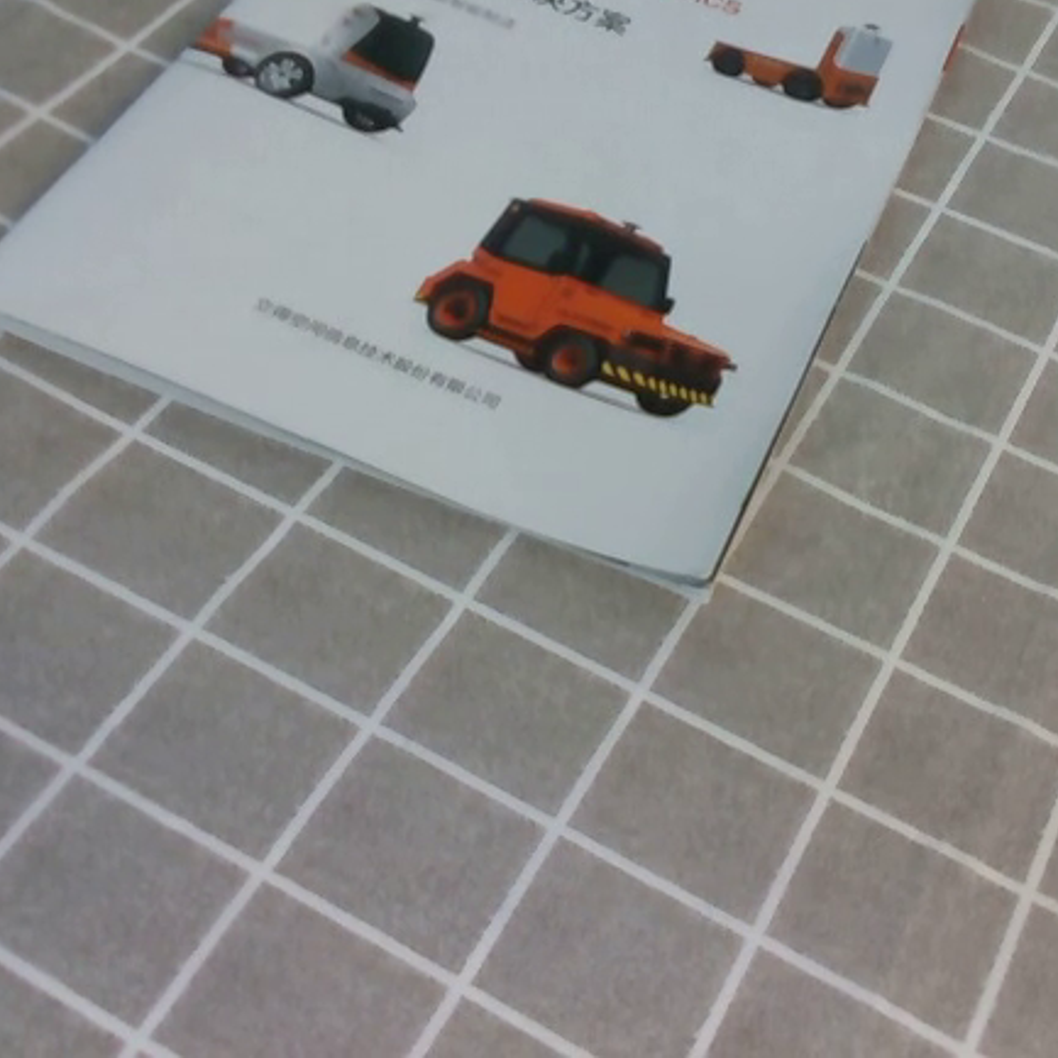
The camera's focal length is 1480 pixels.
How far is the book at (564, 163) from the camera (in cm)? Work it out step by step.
Physical span: about 21.3 cm
Edge pixels: (209, 27), (848, 272)
Apparent span = sqrt((848 - 209)^2 + (272 - 27)^2) = 684 px
Distance = focal length * physical span / apparent span = 1480 * 21.3 / 684 = 46.1 cm
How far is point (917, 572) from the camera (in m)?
0.38
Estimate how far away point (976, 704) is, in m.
0.36
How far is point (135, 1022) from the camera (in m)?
0.30
